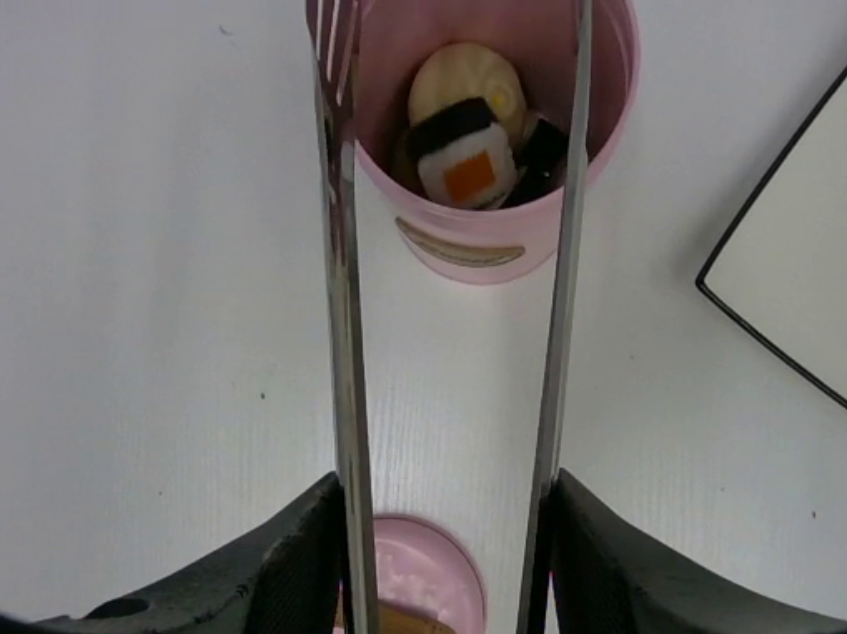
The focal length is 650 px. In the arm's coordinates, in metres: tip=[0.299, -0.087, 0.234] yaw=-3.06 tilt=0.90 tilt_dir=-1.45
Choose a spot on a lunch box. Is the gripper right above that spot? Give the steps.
Lunch box: pixel (521, 225)
Where the gripper would land: (466, 442)
Offset right in the picture ≈ 0.025 m
Offset up in the picture ≈ 0.084 m
Picture right, in the arm's axes = (cos(yaw), sin(yaw)) = (cos(-3.06), sin(-3.06)) = (-0.997, -0.082)
Picture up, in the arm's axes = (-sin(yaw), cos(yaw)) = (0.082, -0.997)
Move = offset right × picture right + offset up × picture up = 0.025 × (-0.997, -0.082) + 0.084 × (0.082, -0.997) = (-0.018, -0.086) m
Goal = tip + move = (0.299, -0.087) + (-0.018, -0.086) = (0.281, -0.173) m
Length of the move = √((-0.018)² + (-0.086)²) = 0.088 m
Lined up (within 0.02 m)? 0.088 ≥ 0.02, so no
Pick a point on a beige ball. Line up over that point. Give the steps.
Beige ball: pixel (466, 75)
Where the gripper would land: (466, 442)
Offset right in the picture ≈ 0.004 m
Offset up in the picture ≈ 0.169 m
Picture right, in the arm's axes = (cos(yaw), sin(yaw)) = (cos(-3.06), sin(-3.06)) = (-0.997, -0.082)
Picture up, in the arm's axes = (-sin(yaw), cos(yaw)) = (0.082, -0.997)
Move = offset right × picture right + offset up × picture up = 0.004 × (-0.997, -0.082) + 0.169 × (0.082, -0.997) = (0.010, -0.169) m
Goal = tip + move = (0.299, -0.087) + (0.010, -0.169) = (0.309, -0.256) m
Length of the move = √(0.010² + (-0.169)²) = 0.169 m
Lined up before the move (within 0.02 m)? 0.169 ≥ 0.02, so no
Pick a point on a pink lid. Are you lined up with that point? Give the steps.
Pink lid: pixel (423, 583)
Where the gripper would land: (466, 442)
Offset right in the picture ≈ -0.024 m
Offset up in the picture ≈ -0.077 m
Picture right, in the arm's axes = (cos(yaw), sin(yaw)) = (cos(-3.06), sin(-3.06)) = (-0.997, -0.082)
Picture up, in the arm's axes = (-sin(yaw), cos(yaw)) = (0.082, -0.997)
Move = offset right × picture right + offset up × picture up = -0.024 × (-0.997, -0.082) + (-0.077) × (0.082, -0.997) = (0.018, 0.079) m
Goal = tip + move = (0.299, -0.087) + (0.018, 0.079) = (0.317, -0.008) m
Length of the move = √(0.018² + 0.079²) = 0.081 m
Lined up (within 0.02 m)? 0.081 ≥ 0.02, so no
